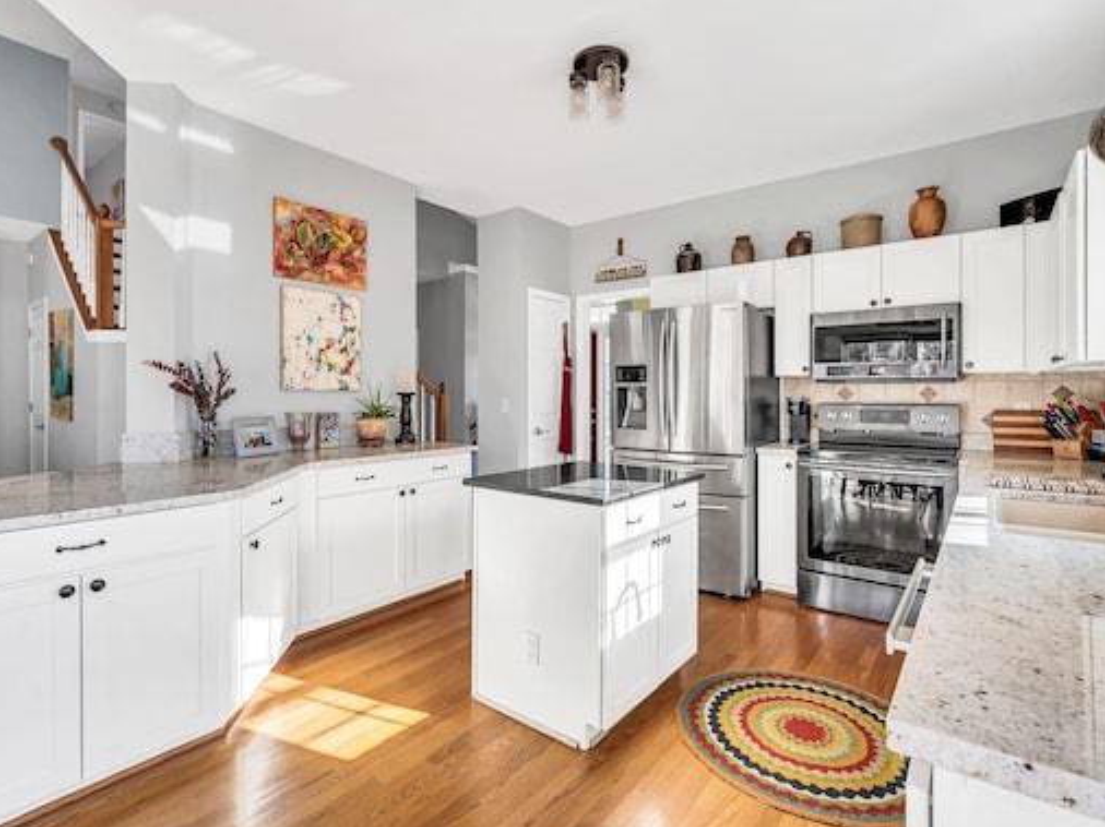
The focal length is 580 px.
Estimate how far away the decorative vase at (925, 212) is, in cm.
335.4
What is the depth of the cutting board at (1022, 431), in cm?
318.6
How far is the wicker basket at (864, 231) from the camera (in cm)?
356.4
